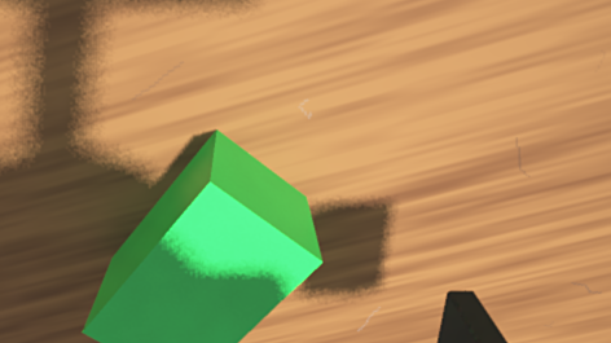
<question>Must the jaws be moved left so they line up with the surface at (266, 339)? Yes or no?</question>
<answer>no</answer>
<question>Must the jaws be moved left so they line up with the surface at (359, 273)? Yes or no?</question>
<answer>no</answer>
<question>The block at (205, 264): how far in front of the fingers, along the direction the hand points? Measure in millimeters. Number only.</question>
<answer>9</answer>
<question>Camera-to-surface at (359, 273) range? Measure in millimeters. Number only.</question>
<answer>154</answer>
